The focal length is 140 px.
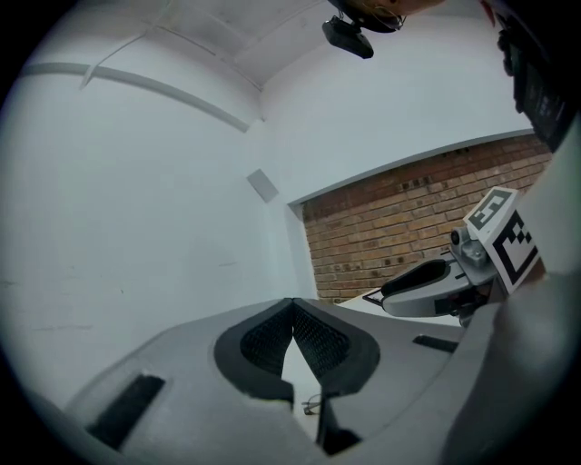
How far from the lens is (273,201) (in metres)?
0.979

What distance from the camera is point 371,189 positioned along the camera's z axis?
0.782m

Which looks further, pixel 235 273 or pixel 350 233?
pixel 350 233

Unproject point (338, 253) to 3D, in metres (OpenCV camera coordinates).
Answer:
(0.321, 0.154, 0.907)

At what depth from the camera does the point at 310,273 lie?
999mm

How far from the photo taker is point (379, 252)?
75.3 cm

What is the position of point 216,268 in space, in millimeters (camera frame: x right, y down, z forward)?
(-373, 184, 621)

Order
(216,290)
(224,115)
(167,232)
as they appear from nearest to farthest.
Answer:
(167,232) < (216,290) < (224,115)

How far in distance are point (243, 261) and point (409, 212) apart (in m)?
1.013

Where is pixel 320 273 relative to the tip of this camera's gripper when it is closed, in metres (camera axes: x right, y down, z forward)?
(0.205, 0.263, 0.873)

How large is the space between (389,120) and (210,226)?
1.175 meters

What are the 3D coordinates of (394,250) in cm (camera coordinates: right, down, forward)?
(61.2, 11.2, 69.9)

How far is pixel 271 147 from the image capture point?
100.5 centimetres

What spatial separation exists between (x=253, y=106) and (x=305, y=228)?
1356 mm

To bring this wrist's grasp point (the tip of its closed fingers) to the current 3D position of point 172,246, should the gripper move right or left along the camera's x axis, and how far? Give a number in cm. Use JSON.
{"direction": "left", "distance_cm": 51.8}

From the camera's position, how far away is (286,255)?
2.953 ft

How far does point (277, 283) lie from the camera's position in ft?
3.011

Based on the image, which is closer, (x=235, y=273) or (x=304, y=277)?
(x=235, y=273)

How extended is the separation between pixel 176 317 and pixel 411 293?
728mm

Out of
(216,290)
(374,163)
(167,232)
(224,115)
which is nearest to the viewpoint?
(167,232)

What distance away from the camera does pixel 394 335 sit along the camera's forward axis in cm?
4.0

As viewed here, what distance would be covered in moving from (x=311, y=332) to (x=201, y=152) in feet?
3.198

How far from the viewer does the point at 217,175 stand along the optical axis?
73.7 cm

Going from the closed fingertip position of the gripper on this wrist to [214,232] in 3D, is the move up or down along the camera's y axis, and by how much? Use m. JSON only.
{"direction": "up", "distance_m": 0.046}

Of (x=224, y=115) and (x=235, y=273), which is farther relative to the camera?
(x=224, y=115)

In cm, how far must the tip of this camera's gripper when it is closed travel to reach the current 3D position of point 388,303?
10.7

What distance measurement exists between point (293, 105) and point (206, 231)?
123.3 centimetres
